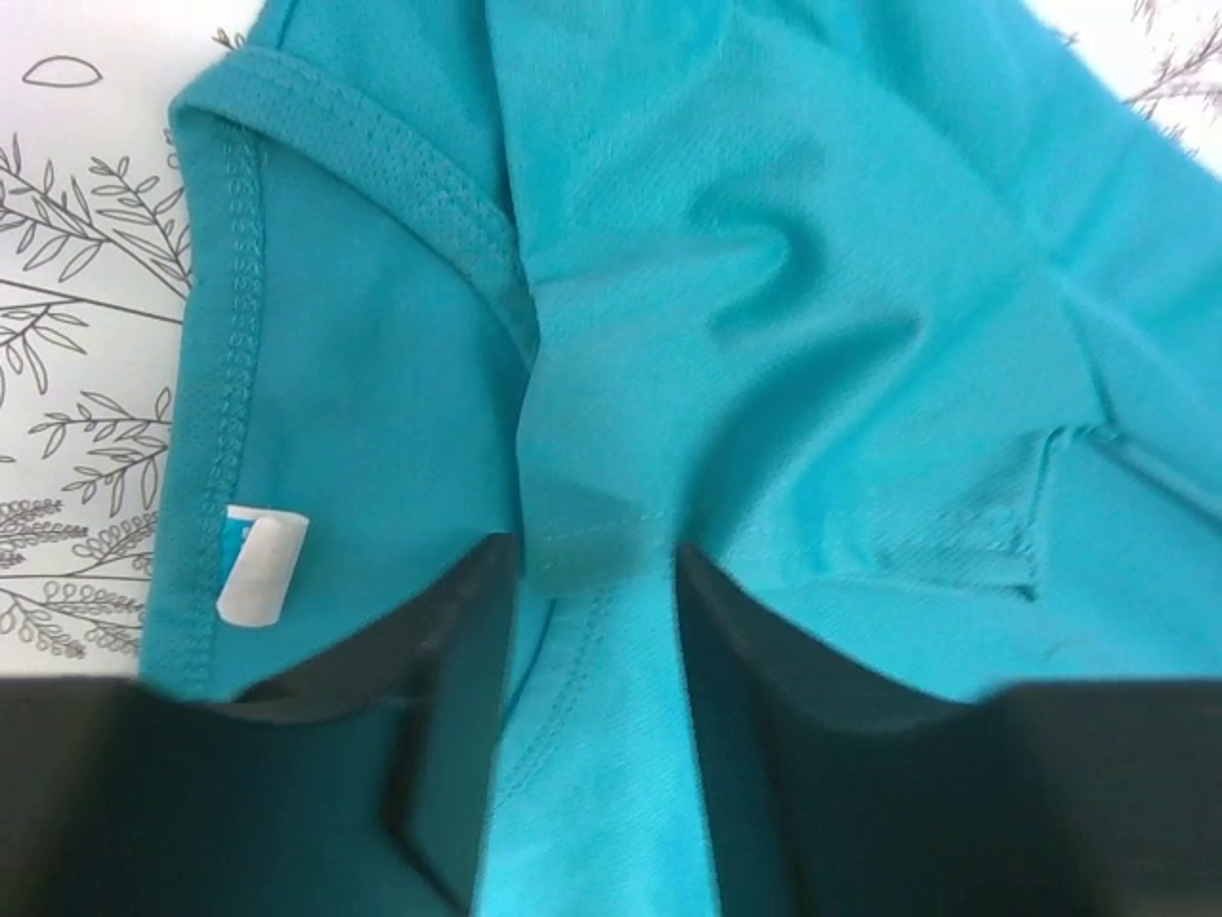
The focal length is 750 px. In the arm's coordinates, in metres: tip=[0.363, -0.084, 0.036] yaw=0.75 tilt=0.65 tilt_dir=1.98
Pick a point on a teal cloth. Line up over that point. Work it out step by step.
Teal cloth: pixel (829, 291)
Going straight down, the gripper lands at: (574, 532)
Offset right in the image ≈ 0.045 m
Offset up in the image ≈ 0.051 m
Image right, in the arm's axes = (cos(yaw), sin(yaw)) = (cos(0.75), sin(0.75)) = (0.732, 0.682)
Image up, in the arm's axes = (-sin(yaw), cos(yaw)) = (-0.682, 0.732)
Move = offset right · image right + offset up · image up = 0.045 · (0.732, 0.682) + 0.051 · (-0.682, 0.732) = (-0.002, 0.068) m
Goal = tip + move = (0.363, -0.084) + (-0.002, 0.068) = (0.361, -0.016) m
Length of the move = √((-0.002)² + 0.068²) = 0.068 m
Already lined up (within 0.02 m)? 0.068 ≥ 0.02, so no
